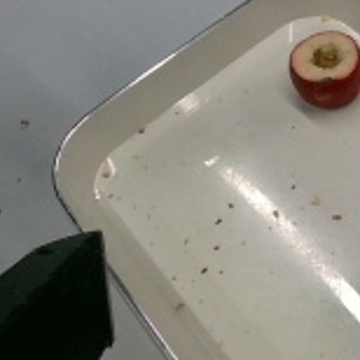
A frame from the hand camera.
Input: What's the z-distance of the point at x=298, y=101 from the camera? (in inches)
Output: The point at x=298, y=101 sits about 8.2 in away.
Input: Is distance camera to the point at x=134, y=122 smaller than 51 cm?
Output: Yep
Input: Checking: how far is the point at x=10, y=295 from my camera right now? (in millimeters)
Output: Around 75 mm.
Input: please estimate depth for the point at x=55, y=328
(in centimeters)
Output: Approximately 7.7 cm.
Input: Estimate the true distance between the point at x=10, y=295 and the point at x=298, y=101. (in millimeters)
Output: Around 160 mm, point to point.
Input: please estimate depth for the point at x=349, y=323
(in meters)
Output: Looks like 0.154 m.
